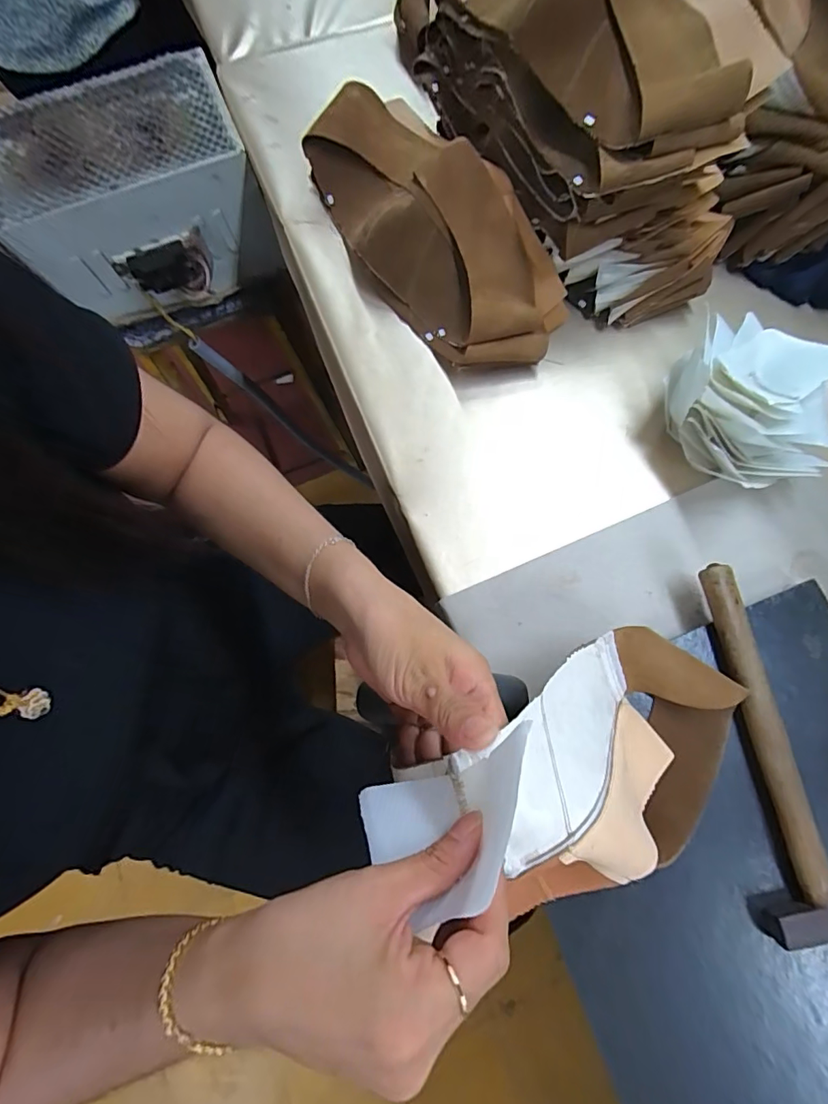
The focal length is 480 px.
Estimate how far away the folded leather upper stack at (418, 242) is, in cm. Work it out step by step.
Opposite edges: (351, 81), (515, 366)
True span ≈ 32.9 cm
Span in the image = √((515 - 351)² + (366 - 81)²) = 329 px
Depth = focal length × true span / span in the image = 480 × 32.9 / 329 = 48.0 cm
